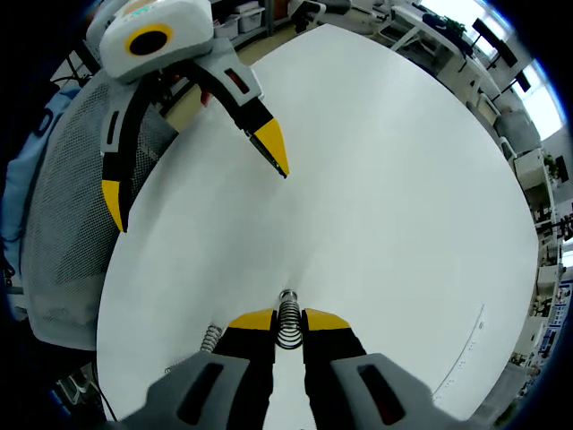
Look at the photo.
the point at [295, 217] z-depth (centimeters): 19.0
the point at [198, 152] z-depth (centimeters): 19.8
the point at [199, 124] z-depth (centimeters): 20.5
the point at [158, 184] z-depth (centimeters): 18.9
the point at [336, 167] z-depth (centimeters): 20.1
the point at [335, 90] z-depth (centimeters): 22.2
